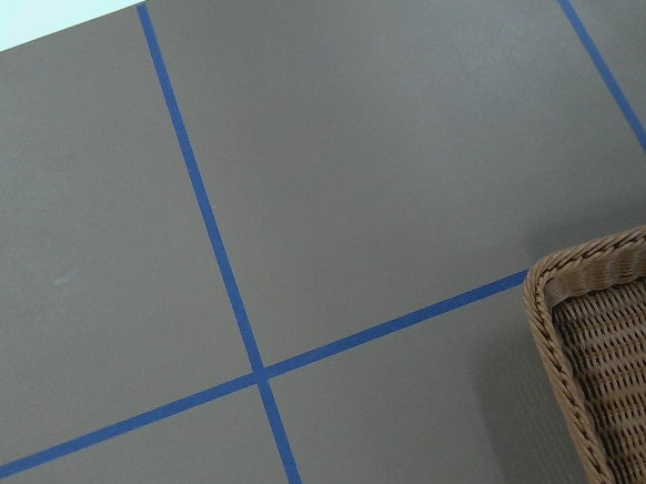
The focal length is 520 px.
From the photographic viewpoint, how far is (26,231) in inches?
18.95

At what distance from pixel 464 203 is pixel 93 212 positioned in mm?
346

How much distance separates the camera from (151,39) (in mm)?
527

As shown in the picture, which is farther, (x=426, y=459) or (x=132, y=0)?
(x=132, y=0)

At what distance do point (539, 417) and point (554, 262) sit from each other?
135 millimetres

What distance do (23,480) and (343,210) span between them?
1.183 feet

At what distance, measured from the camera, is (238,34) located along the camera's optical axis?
0.524 m

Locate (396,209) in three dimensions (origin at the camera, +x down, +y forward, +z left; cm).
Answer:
(-3.0, 47.5, -6.8)

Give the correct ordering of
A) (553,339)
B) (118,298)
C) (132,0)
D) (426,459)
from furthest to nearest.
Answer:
(132,0) > (118,298) > (426,459) > (553,339)

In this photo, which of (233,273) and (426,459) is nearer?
(426,459)

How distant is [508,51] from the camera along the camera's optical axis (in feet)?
1.671

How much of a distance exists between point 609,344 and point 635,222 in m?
0.117

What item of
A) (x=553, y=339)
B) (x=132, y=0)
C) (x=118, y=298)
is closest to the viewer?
(x=553, y=339)

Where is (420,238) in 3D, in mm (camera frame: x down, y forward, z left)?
(-3, 468, -88)

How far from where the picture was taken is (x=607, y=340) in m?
0.429

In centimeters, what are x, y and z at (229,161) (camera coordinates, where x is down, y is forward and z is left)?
(-7.7, 49.2, 9.0)

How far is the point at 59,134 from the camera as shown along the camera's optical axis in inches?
19.86

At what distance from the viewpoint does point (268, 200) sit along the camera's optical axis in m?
0.481

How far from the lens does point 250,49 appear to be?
520mm

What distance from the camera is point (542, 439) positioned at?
1.391ft

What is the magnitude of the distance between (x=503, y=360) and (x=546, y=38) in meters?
0.316

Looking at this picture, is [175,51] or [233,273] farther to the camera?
[175,51]

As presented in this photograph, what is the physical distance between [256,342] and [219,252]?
0.089 metres
